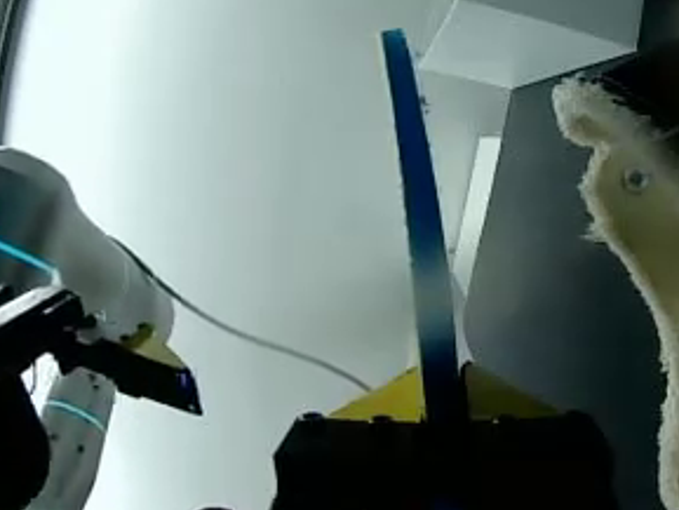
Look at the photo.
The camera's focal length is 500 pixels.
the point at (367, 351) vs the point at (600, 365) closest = The point at (600, 365).
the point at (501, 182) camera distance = 0.6 m.
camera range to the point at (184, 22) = 1.5 m.
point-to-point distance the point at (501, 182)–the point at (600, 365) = 0.4 m.
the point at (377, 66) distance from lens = 1.4 m.
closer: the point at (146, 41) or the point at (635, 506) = The point at (635, 506).
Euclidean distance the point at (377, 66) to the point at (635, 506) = 1.4 m.
